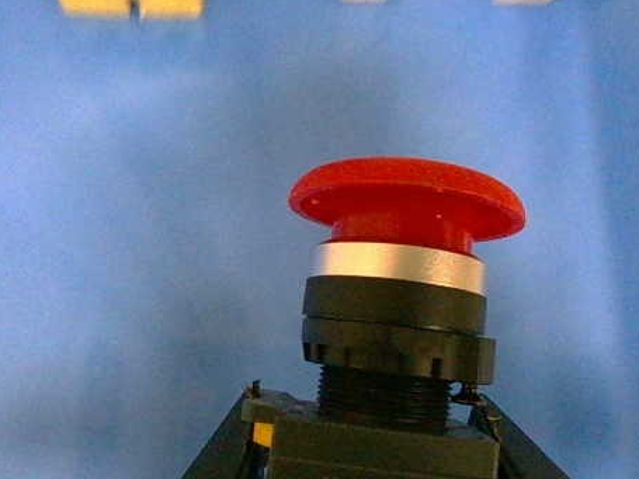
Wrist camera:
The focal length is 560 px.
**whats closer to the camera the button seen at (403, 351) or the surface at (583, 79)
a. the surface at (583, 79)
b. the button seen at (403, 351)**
b

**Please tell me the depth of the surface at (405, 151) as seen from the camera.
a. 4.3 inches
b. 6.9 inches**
b

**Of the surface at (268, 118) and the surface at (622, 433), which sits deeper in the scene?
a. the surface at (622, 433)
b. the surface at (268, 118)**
b

